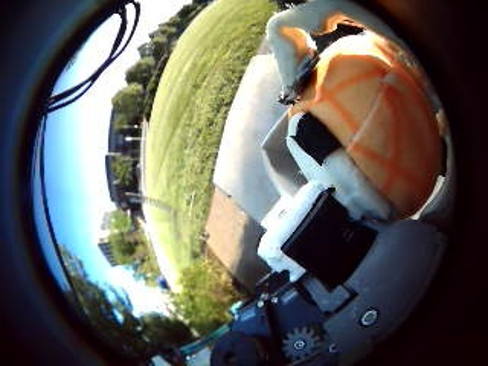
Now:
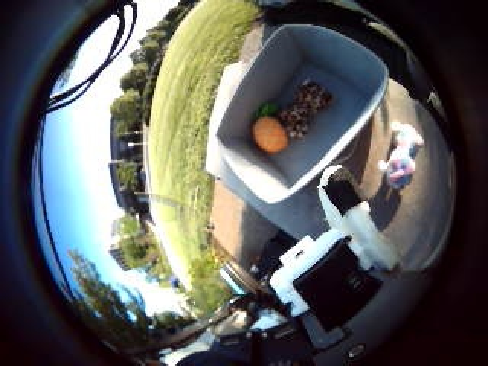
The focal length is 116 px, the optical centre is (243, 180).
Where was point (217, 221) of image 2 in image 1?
[213, 231]
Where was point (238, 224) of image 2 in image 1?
[238, 237]
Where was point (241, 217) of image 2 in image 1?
[242, 230]
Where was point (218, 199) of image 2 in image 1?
[217, 207]
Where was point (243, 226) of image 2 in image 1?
[243, 239]
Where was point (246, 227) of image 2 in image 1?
[246, 241]
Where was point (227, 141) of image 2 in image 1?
[274, 158]
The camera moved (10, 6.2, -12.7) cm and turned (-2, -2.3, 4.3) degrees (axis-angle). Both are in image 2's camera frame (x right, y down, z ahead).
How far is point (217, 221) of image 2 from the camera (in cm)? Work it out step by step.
In image 1: (213, 231)
Lens distortion: small
With the camera's turn undone = (213, 231) rotated by (2, 2.3, -4.3) degrees = (222, 228)
Shift in y = 228 − 221 = 7 px, too small to triangulate
Depth ≈ 181.6 cm
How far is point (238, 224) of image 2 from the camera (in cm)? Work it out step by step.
In image 1: (238, 237)
Lens distortion: small
With the camera's turn undone = (238, 237) rotated by (2, 2.3, -4.3) degrees = (247, 232)
Shift in x = 247 − 238 = 9 px, too small to triangulate
Depth ≈ 144.8 cm
